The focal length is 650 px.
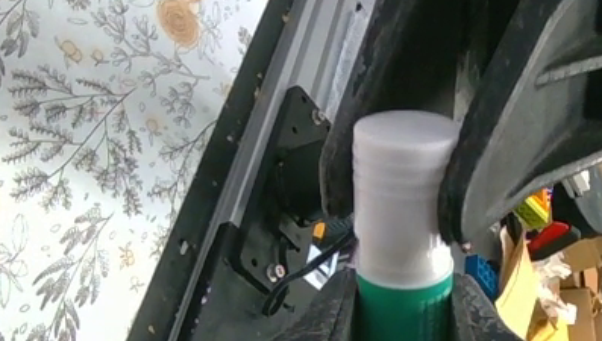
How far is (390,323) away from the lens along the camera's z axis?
124mm

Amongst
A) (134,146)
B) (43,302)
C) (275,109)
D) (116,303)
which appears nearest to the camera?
(43,302)

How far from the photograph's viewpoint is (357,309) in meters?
0.124

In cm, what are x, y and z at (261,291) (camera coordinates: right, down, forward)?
(-2.8, 9.2, 49.9)

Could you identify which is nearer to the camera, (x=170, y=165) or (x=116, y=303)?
(x=116, y=303)

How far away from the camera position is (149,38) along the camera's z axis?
48.6 cm

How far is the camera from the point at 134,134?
0.448 meters

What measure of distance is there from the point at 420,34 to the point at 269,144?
1.365ft

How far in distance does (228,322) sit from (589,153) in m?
0.358

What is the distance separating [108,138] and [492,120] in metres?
0.353

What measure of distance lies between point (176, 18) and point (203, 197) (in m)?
0.136

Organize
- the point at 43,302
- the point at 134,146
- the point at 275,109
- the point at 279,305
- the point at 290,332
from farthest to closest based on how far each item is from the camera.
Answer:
the point at 275,109
the point at 279,305
the point at 134,146
the point at 43,302
the point at 290,332

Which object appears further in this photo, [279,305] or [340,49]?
[340,49]

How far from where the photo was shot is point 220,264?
0.475 m

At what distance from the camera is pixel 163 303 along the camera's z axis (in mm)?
432

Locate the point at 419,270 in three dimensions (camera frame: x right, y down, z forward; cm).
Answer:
(2.2, 1.9, 12.0)

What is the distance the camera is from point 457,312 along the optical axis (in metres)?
0.111

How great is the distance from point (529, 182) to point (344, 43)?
0.609 meters

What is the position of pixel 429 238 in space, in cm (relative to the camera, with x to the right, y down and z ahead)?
(2.4, 1.3, 11.8)

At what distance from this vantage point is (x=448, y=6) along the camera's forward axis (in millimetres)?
146

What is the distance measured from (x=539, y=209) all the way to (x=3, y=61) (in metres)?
0.822

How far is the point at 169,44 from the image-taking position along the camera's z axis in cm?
49.9

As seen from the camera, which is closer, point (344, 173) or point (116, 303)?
point (344, 173)
